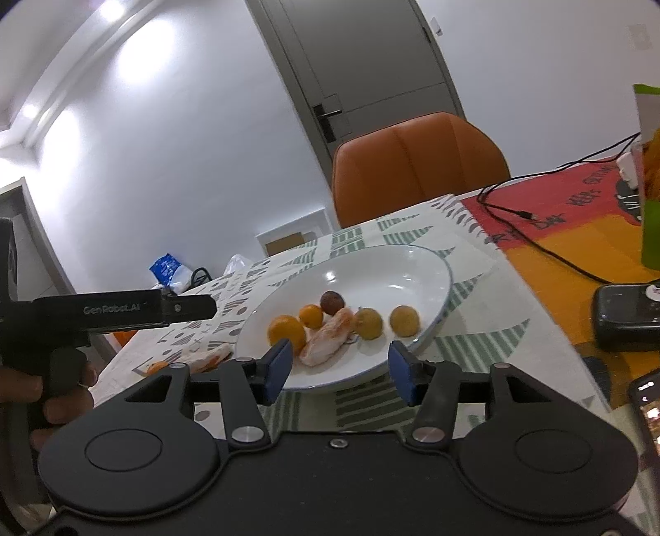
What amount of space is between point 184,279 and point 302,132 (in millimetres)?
1209

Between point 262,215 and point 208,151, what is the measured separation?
54.1 cm

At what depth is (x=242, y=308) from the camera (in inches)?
16.80

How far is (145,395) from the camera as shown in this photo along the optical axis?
68 mm

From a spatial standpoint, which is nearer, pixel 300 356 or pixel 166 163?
pixel 300 356

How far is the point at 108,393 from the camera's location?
35.5 centimetres

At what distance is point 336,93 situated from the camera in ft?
4.908

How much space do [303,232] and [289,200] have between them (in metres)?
0.211

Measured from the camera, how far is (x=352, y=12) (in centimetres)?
127.4

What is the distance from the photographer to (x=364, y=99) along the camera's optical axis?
4.935 ft

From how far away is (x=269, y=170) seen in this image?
170.5 cm

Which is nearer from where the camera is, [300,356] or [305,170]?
[300,356]

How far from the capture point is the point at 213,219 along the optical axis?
1847 mm

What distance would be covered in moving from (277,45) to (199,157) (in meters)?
0.831

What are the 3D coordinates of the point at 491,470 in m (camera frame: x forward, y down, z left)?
(0.042, 0.036, -0.027)

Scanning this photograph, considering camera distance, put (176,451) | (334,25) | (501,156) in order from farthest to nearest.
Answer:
(334,25), (501,156), (176,451)

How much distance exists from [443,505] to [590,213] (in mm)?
417

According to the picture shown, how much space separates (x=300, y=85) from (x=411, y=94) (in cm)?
62.1

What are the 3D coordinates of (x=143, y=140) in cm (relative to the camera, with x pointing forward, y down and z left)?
(161.4, -88.1, 130.6)

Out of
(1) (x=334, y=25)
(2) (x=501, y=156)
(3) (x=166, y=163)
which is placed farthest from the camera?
(3) (x=166, y=163)

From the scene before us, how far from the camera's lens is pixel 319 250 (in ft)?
1.730

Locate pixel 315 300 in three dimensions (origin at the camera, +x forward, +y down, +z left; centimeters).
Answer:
(34.6, 3.2, 2.7)

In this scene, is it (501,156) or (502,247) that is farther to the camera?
(501,156)
